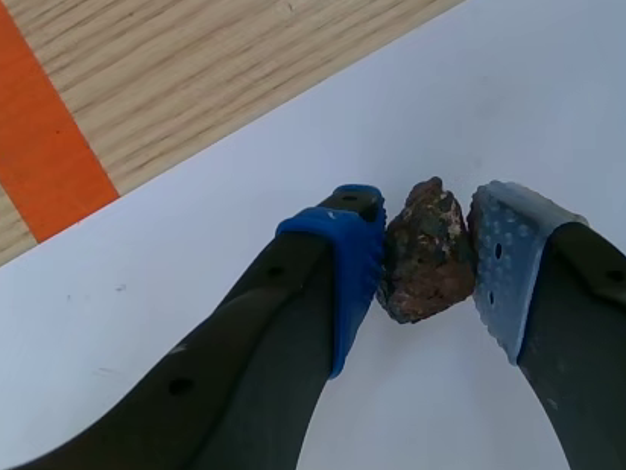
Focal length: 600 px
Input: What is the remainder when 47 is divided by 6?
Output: Five
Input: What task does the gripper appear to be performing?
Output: The gripper appears to be grasping a small, rough, brownish object that resembles a rock.
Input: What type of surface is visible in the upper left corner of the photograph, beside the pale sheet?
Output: A light wood-grain surface
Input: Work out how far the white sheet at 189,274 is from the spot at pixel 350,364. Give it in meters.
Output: 0.039 meters.
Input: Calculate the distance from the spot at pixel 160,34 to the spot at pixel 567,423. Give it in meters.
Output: 0.111 meters.
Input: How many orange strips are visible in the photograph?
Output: There is one orange strip visible.
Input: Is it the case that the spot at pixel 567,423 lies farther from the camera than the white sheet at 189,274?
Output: No.
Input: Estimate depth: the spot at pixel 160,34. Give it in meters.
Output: 0.124 meters.
